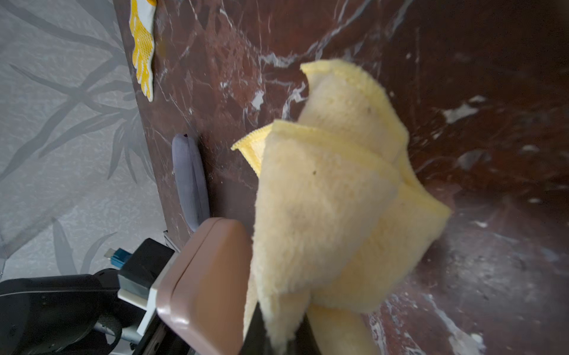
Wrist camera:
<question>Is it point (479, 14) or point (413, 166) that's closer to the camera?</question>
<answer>Point (479, 14)</answer>
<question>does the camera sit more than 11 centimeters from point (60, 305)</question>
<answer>Yes</answer>
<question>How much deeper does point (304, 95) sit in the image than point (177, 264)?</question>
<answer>4.8 centimeters</answer>
